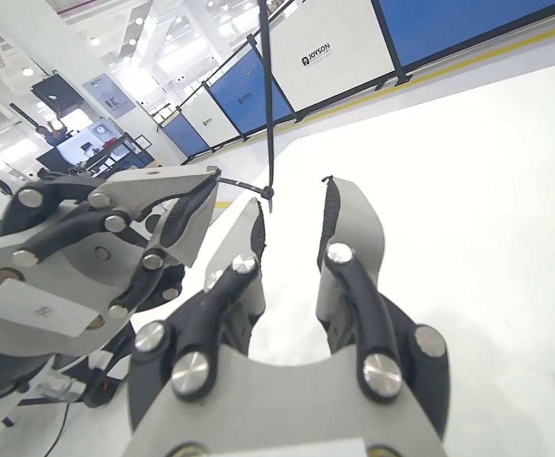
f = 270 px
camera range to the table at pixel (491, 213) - 215mm
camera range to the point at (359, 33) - 1991mm
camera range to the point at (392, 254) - 251mm
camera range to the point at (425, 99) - 1625mm
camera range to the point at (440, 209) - 251mm
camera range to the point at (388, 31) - 1859mm
